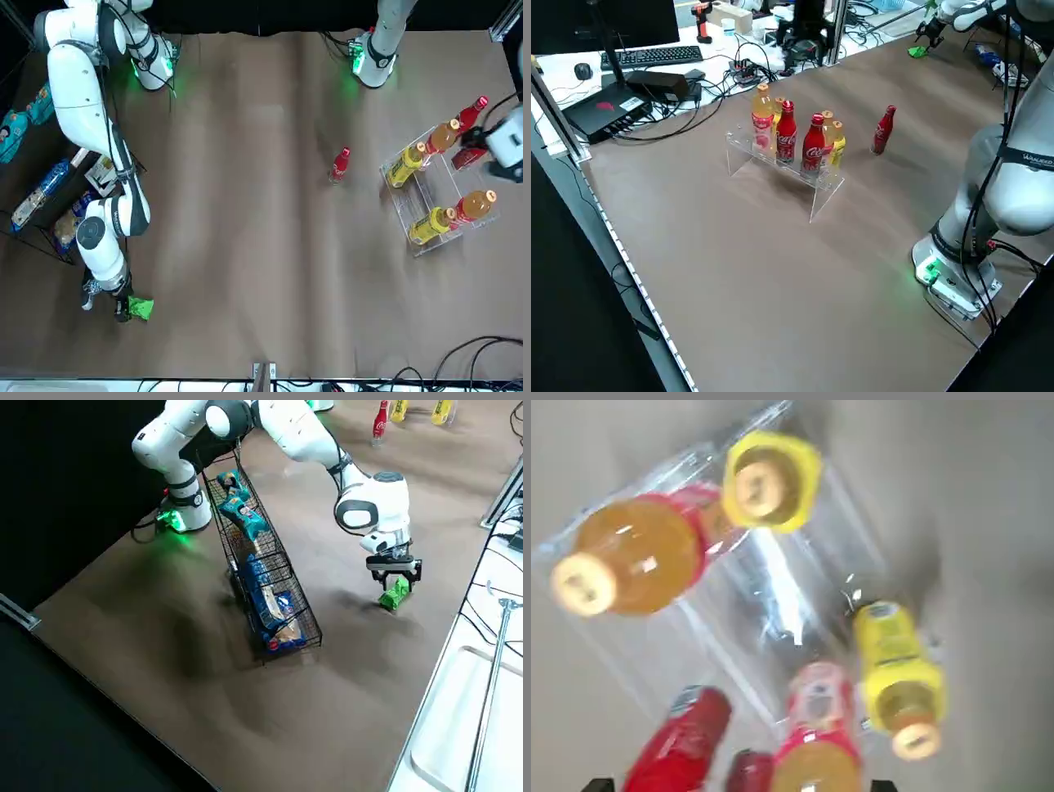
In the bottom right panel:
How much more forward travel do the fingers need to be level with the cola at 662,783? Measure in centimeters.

11.1 centimeters along the approach axis.

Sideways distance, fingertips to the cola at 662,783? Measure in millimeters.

62 millimeters to the left.

